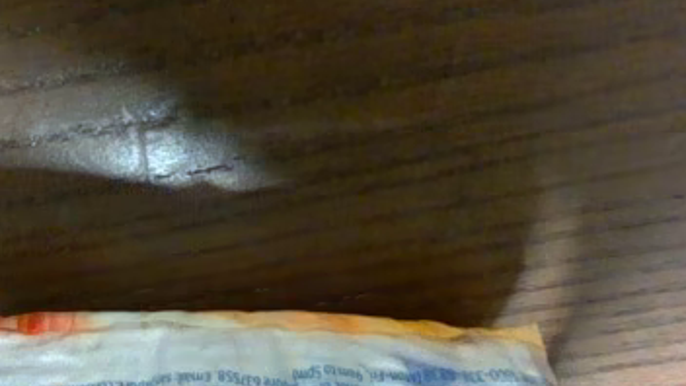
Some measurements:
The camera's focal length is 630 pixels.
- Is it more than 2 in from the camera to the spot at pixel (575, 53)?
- Yep
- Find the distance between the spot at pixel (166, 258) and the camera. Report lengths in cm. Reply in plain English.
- The z-distance from the camera to the spot at pixel (166, 258) is 7.4 cm.
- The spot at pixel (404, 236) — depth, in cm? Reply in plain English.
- From where the picture was taken, the spot at pixel (404, 236) is about 7.8 cm away.
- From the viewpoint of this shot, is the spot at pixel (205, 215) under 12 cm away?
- Yep
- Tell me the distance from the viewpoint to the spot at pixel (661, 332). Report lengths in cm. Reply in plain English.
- Seen from the camera, the spot at pixel (661, 332) lies at a depth of 9.6 cm.
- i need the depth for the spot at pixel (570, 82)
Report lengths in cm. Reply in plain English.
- The distance between the lens and the spot at pixel (570, 82) is 7.0 cm.
